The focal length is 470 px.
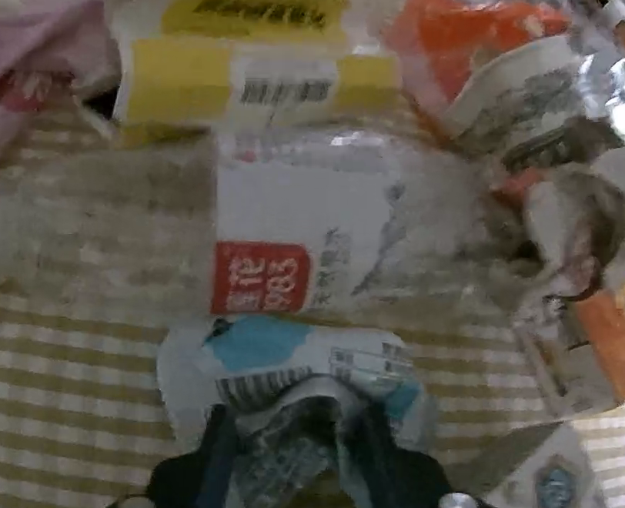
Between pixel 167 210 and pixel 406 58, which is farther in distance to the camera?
pixel 406 58

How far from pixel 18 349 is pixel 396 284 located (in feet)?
0.39

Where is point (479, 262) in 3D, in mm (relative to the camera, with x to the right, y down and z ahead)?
(49, 2, 134)

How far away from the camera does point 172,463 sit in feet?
0.29

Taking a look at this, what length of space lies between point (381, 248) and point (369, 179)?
0.02 meters

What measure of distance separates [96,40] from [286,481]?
0.17 m

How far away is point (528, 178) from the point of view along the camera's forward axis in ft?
0.46

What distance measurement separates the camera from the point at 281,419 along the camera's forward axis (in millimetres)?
117

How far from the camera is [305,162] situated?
0.395ft

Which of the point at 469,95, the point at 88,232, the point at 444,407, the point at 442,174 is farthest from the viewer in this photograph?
the point at 469,95

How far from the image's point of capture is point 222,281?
0.375 ft

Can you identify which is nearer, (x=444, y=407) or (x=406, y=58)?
(x=444, y=407)

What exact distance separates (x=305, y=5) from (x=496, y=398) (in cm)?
16.7

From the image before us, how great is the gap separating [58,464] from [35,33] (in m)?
0.15

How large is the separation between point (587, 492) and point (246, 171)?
14.9 cm

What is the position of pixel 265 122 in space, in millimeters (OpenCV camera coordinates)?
(-15, -43, 149)

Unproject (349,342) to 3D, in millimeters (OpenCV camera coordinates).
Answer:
(10, 24, 126)

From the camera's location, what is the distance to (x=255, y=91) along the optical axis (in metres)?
0.14

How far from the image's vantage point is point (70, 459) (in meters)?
0.12

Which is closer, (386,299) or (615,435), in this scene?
(386,299)

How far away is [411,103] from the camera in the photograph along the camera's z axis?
0.767 feet

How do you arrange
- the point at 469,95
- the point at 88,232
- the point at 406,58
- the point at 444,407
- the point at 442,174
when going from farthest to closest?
1. the point at 406,58
2. the point at 469,95
3. the point at 444,407
4. the point at 442,174
5. the point at 88,232

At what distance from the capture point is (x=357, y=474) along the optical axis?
10.7cm
